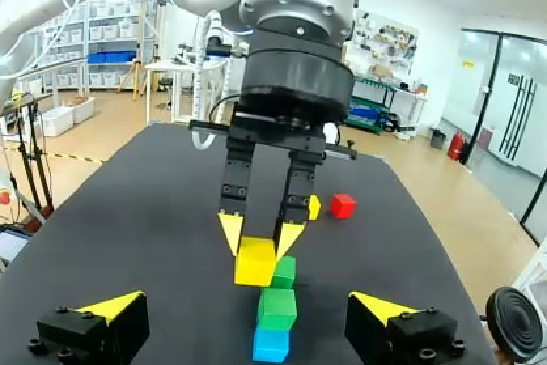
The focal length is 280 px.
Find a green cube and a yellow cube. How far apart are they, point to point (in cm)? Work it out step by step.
Green cube: pixel (276, 310), depth ≈ 22.7 cm
Yellow cube: pixel (255, 260), depth ≈ 22.2 cm
Gap in the image plane ≈ 5.0 cm
Depth gap = 22.7 - 22.2 = 0.5 cm
Straight-line distance = √(gap in the image plane² + depth gap²) = √(5.0² + 0.5²) = 5.0 cm
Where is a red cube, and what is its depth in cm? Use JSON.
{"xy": [343, 206], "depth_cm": 45.5}
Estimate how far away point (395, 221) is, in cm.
48.4
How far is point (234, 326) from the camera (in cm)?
26.9
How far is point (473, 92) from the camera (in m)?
3.292
